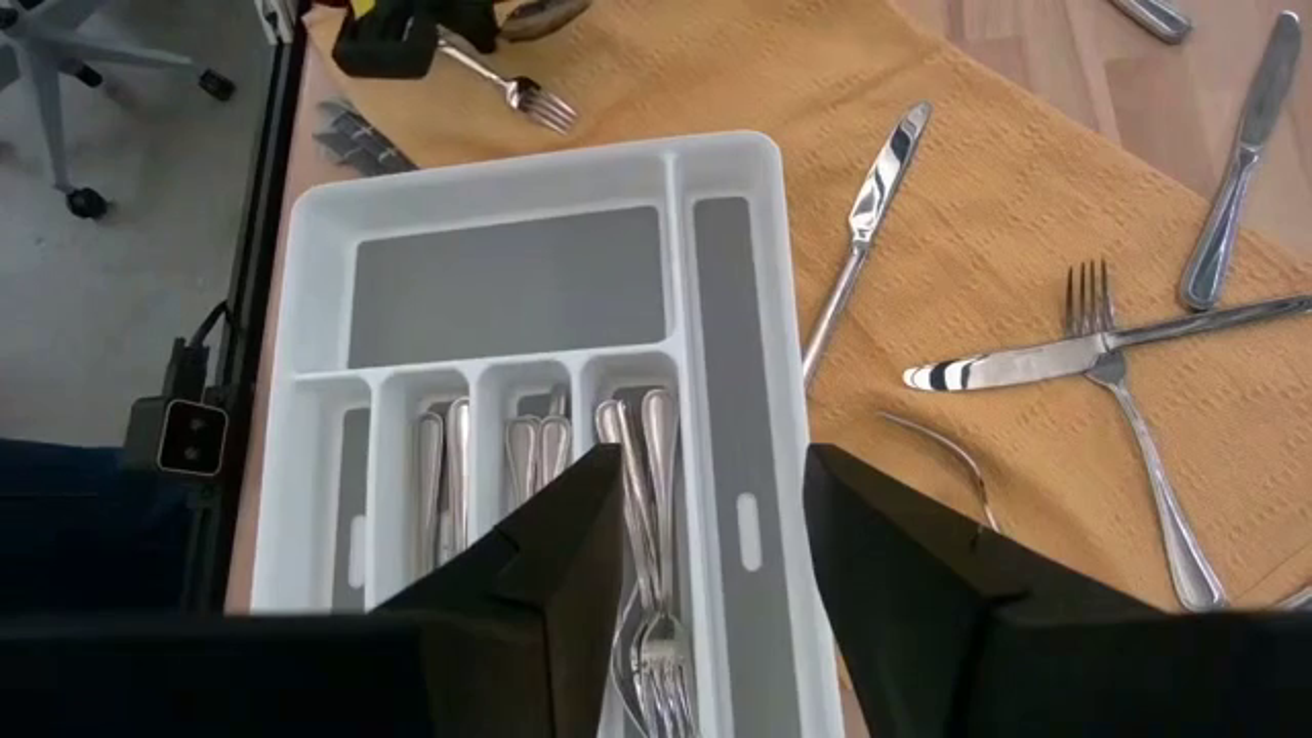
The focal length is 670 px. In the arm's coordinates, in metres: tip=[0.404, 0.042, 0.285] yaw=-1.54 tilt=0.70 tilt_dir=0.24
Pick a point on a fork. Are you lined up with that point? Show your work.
Fork: pixel (1091, 316)
Going straight down, the gripper lands at: (759, 559)
Error right in the picture ≈ 0.193 m
Error up in the picture ≈ 0.132 m
Picture right, in the arm's axes = (cos(yaw), sin(yaw)) = (cos(-1.54), sin(-1.54)) = (0.031, -1.000)
Picture up, in the arm's axes = (-sin(yaw), cos(yaw)) = (1.000, 0.031)
Move = error right × picture right + error up × picture up = 0.193 × (0.031, -1.000) + 0.132 × (1.000, 0.031) = (0.138, -0.189) m
New position = tip + move = (0.404, 0.042) + (0.138, -0.189) = (0.542, -0.147) m
Length of the move = √(0.138² + (-0.189)²) = 0.234 m
Lined up (within 0.02 m)? 0.234 ≥ 0.02, so no
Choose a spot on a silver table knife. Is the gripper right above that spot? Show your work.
Silver table knife: pixel (890, 165)
Going straight down, the gripper lands at: (759, 559)
Error right in the picture ≈ 0.092 m
Error up in the picture ≈ 0.238 m
Picture right, in the arm's axes = (cos(yaw), sin(yaw)) = (cos(-1.54), sin(-1.54)) = (0.031, -1.000)
Picture up, in the arm's axes = (-sin(yaw), cos(yaw)) = (1.000, 0.031)
Move = error right × picture right + error up × picture up = 0.092 × (0.031, -1.000) + 0.238 × (1.000, 0.031) = (0.241, -0.085) m
New position = tip + move = (0.404, 0.042) + (0.241, -0.085) = (0.645, -0.043) m
Length of the move = √(0.241² + (-0.085)²) = 0.256 m
Lined up (within 0.02 m)? 0.256 ≥ 0.02, so no
